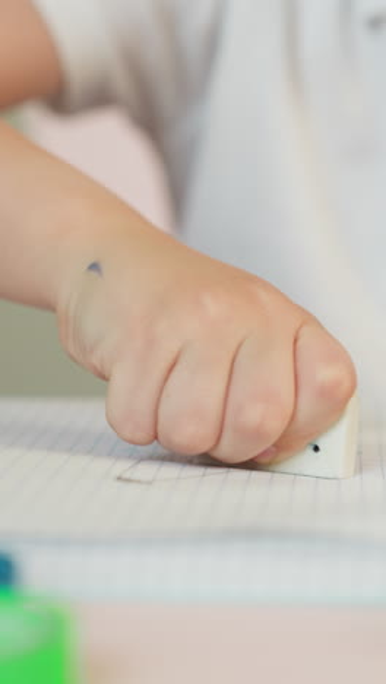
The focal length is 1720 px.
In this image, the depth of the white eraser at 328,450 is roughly 39 cm.
